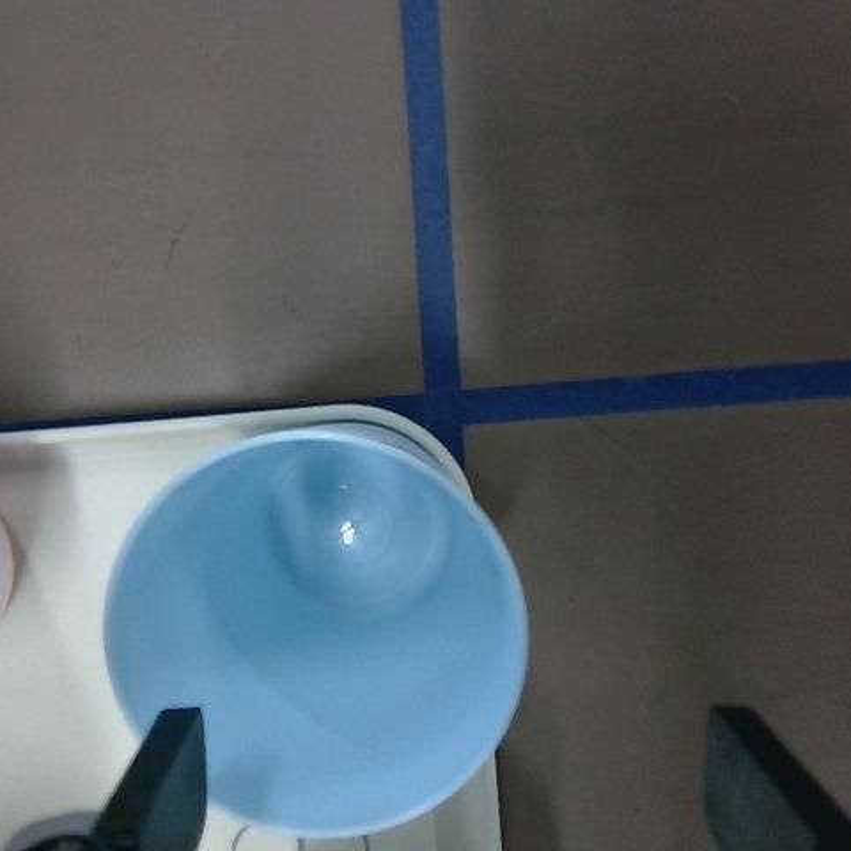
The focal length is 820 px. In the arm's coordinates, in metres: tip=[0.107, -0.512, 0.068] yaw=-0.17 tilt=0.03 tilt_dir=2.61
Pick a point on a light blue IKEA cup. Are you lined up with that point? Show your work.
Light blue IKEA cup: pixel (314, 589)
Where the gripper would land: (463, 723)
Gap right in the image ~ -0.039 m
Gap up in the image ~ 0.005 m
Image right, in the arm's axes = (cos(yaw), sin(yaw)) = (cos(-0.17), sin(-0.17)) = (0.986, -0.169)
Image up, in the arm's axes = (-sin(yaw), cos(yaw)) = (0.169, 0.986)
Move = gap right * image right + gap up * image up = -0.039 * (0.986, -0.169) + 0.005 * (0.169, 0.986) = (-0.038, 0.012) m
New position = tip + move = (0.107, -0.512) + (-0.038, 0.012) = (0.069, -0.500) m
Distance to move = sqrt((-0.038)**2 + 0.012**2) = 0.040 m
Lined up (within 0.02 m)? 0.040 >= 0.02, so no
